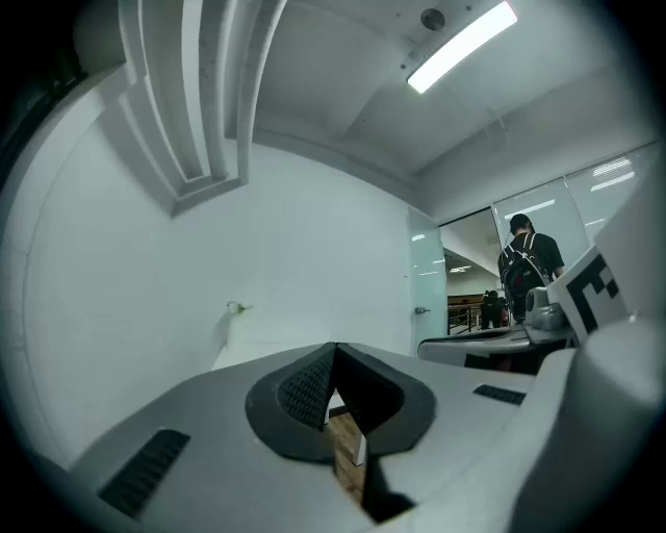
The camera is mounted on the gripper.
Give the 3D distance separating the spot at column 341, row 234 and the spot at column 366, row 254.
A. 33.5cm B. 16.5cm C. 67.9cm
A. 33.5cm
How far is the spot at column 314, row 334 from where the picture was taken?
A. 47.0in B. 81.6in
A. 47.0in
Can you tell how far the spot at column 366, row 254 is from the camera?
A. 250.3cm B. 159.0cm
B. 159.0cm
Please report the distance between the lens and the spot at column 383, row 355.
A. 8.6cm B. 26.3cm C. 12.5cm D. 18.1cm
A. 8.6cm
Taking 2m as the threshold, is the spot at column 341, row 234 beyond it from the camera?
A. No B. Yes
A. No
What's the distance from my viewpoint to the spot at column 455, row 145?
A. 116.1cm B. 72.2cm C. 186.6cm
C. 186.6cm
